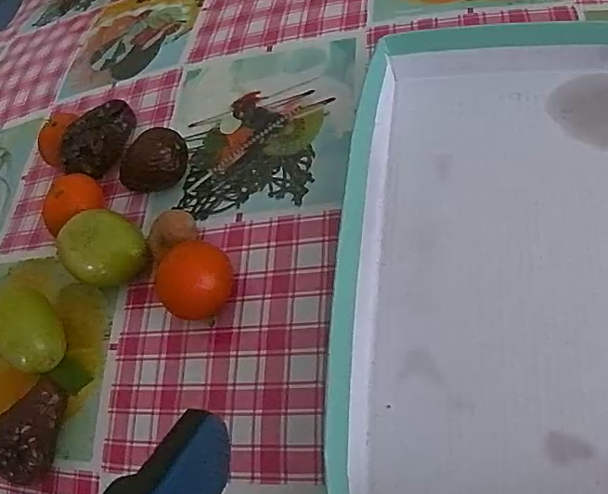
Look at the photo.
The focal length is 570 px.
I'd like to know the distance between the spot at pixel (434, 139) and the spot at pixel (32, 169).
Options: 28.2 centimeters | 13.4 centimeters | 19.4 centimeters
28.2 centimeters
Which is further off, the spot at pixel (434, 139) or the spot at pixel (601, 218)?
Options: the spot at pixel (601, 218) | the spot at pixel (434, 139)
the spot at pixel (434, 139)
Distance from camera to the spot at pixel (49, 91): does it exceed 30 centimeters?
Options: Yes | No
Yes
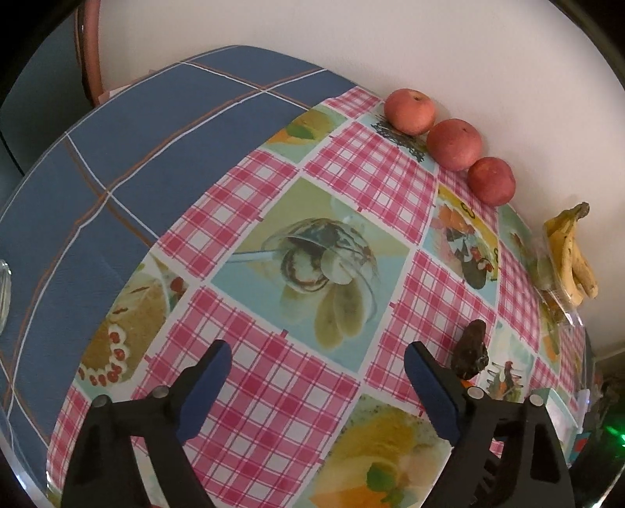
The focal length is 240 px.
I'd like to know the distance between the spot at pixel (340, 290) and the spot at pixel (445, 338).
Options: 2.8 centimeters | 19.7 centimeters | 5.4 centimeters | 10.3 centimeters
10.3 centimeters
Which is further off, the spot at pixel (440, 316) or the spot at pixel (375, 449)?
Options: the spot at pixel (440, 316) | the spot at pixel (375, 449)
the spot at pixel (440, 316)
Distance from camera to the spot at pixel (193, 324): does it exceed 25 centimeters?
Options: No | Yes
No
